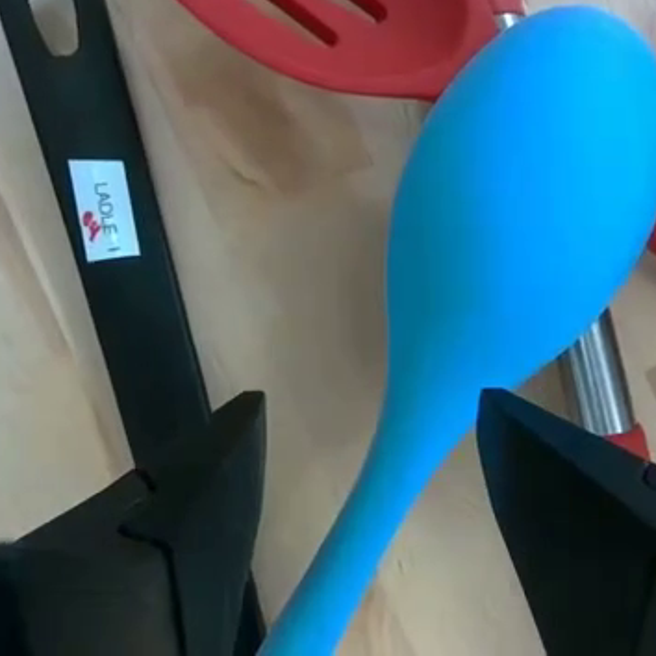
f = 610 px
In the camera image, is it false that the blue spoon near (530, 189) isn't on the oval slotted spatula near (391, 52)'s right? yes
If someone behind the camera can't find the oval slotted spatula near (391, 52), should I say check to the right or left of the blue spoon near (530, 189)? left
